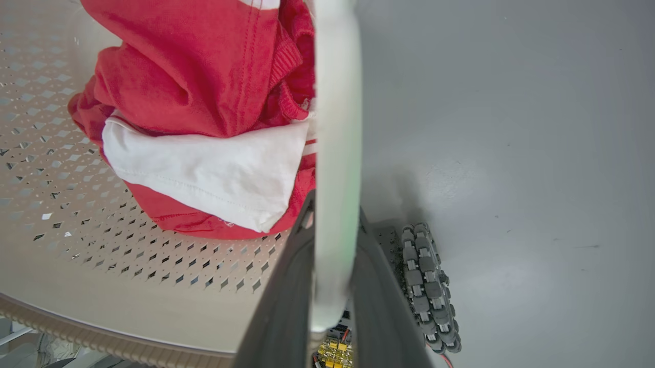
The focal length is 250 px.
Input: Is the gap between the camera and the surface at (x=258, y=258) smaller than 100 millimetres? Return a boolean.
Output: False
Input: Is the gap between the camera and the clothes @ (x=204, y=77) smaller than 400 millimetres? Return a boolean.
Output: True
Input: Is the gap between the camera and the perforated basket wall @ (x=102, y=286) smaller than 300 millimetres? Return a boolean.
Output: True
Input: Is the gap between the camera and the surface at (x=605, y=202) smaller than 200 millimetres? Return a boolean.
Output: False
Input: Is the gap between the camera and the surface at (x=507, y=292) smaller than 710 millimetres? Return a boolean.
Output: True
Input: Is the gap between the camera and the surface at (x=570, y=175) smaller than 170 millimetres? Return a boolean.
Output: False
